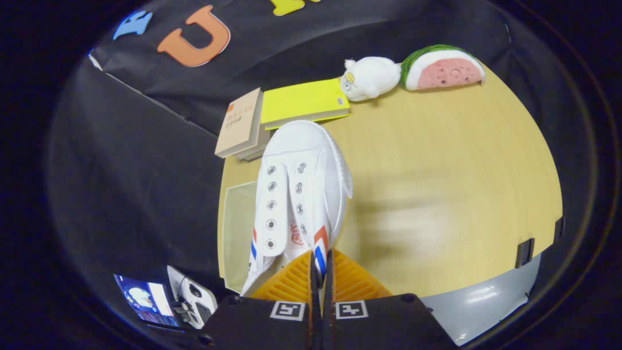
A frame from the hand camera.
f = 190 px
What's the depth of the counter at (454,160) in this frame (millimetres)? Tell me briefly.
323 mm from the camera.
farther from camera: the spot at (224,64) than the spot at (179,111)? True or false?
False
How far does the camera sit from the spot at (242,237) (millimetres)? Tell me briefly.
Looks like 378 mm.
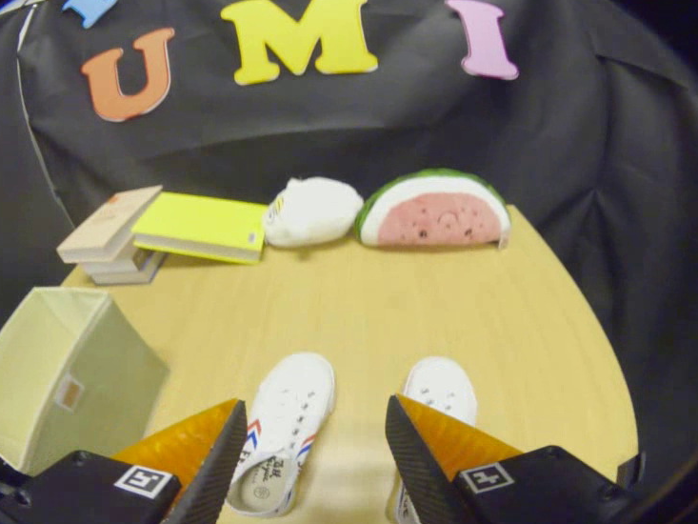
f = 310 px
What's the depth of the wooden table at (365,309) in this frame (millimetres)? Tell me briefly.
417 mm from the camera.
farther from camera: the spot at (348,330) than the spot at (353,246)? True or false?
False
How far does the camera sit from the spot at (269,78) (millimetres)? Tell me briefly.
Looks like 551 mm.
